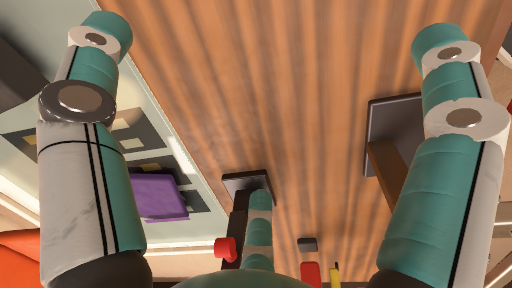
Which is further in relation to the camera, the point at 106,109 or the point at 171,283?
the point at 171,283

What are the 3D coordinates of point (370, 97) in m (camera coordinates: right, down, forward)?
(0.178, -0.072, 0.367)

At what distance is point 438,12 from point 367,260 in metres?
0.74

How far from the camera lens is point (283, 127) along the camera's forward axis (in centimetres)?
41.8

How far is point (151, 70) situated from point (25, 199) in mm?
1354

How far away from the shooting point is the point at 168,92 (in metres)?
0.38

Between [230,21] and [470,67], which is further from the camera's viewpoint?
[230,21]

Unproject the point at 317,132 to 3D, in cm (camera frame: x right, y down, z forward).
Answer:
(11.0, -2.1, 42.1)

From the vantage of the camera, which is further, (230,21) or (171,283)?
(171,283)

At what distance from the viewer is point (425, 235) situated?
0.05 meters

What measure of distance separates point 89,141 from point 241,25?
0.29m

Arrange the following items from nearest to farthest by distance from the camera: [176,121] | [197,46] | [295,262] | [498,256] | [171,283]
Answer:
[197,46] < [176,121] < [295,262] < [498,256] < [171,283]

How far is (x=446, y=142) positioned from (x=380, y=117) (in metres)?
0.35

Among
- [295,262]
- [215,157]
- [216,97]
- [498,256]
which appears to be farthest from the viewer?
[498,256]

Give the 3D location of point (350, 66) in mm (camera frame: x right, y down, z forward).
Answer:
(135, -110, 336)

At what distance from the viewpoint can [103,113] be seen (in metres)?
0.07

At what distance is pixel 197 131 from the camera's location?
1.431 feet

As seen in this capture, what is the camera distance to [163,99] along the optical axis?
393 mm

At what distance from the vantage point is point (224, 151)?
0.47 meters

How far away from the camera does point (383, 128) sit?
1.270ft

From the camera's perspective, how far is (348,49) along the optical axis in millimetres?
320

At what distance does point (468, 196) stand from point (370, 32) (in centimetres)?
31.4

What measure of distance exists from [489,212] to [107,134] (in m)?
0.09
